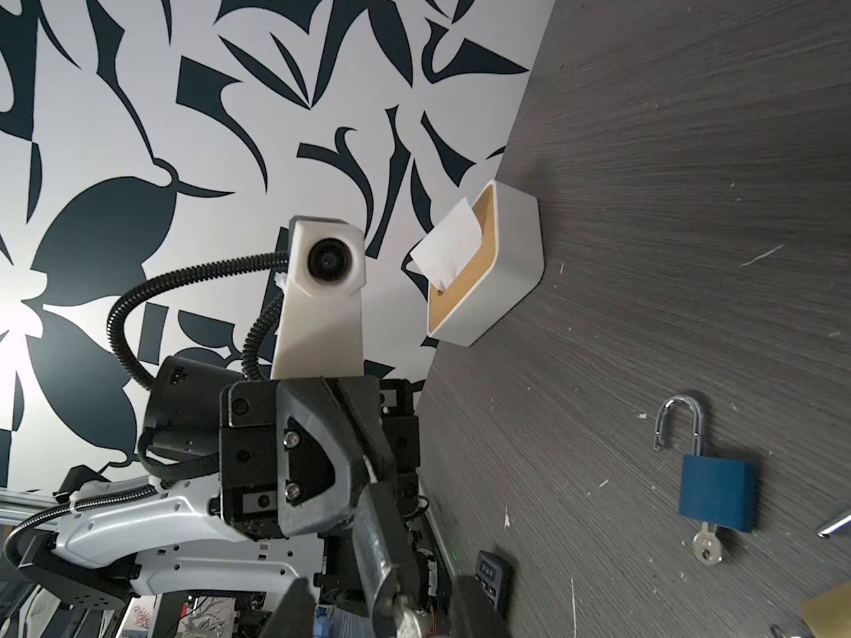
Distance the end effector must still advance to draw even with the padlock at <382, 556> in cm? Tell me briefly. The padlock at <382, 556> is 1.8 centimeters ahead.
